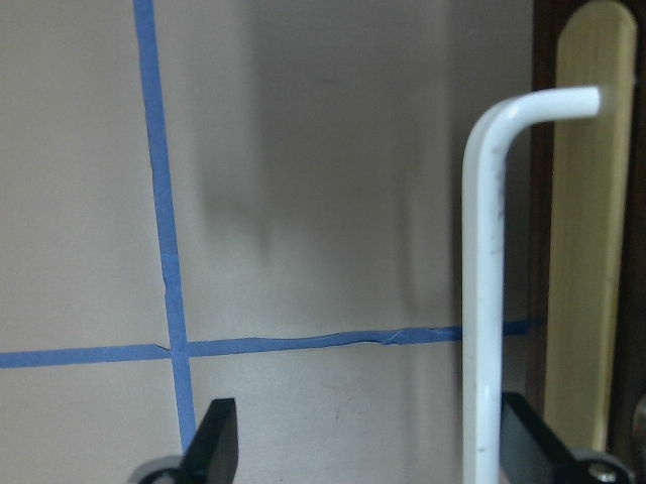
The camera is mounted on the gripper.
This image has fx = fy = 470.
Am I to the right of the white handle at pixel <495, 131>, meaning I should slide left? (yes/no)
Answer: No.
